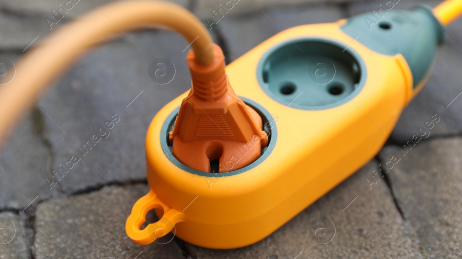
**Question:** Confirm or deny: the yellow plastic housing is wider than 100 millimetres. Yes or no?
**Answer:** no

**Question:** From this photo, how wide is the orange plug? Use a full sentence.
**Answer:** Edge to edge, the orange plug spans 38 millimetres.

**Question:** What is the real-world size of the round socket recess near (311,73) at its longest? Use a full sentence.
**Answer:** The length of the round socket recess near (311,73) is about 50 millimetres.

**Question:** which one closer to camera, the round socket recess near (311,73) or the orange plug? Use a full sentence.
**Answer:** Between the round socket recess near (311,73) and the orange plug, the one more in the foreground is the orange plug.

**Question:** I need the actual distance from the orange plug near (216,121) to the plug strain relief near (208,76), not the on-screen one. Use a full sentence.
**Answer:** The vector from the orange plug near (216,121) to the plug strain relief near (208,76) has a length of 27 millimetres.

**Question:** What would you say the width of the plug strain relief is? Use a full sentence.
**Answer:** The estimated width of the plug strain relief is 13 millimetres.

